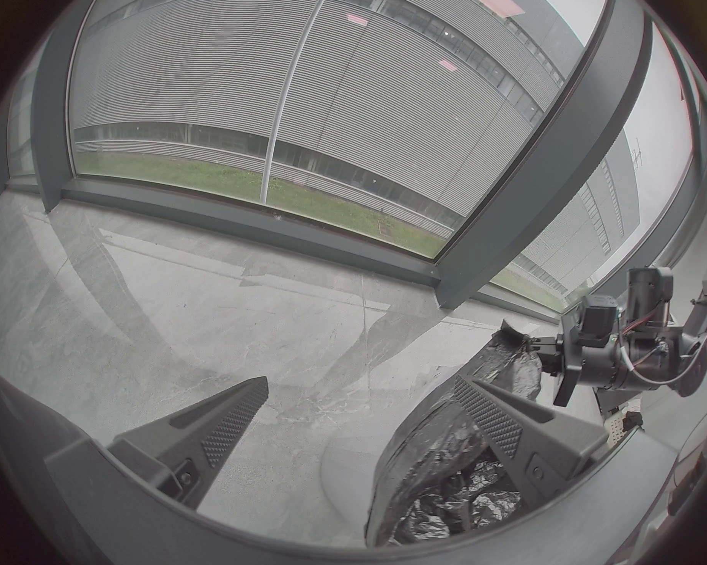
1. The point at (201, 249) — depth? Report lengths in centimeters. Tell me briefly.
Relative to the camera, the point at (201, 249) sits at a depth of 38.9 cm.
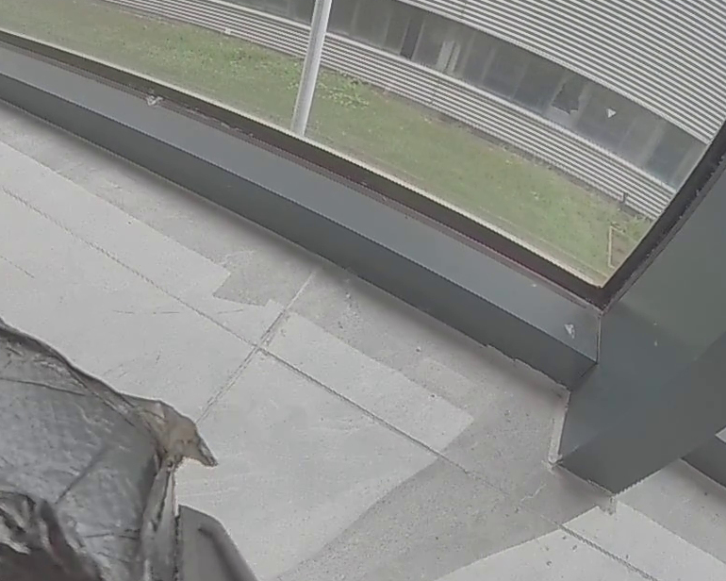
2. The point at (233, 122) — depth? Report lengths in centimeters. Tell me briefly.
Relative to the camera, the point at (233, 122) sits at a depth of 50.2 cm.
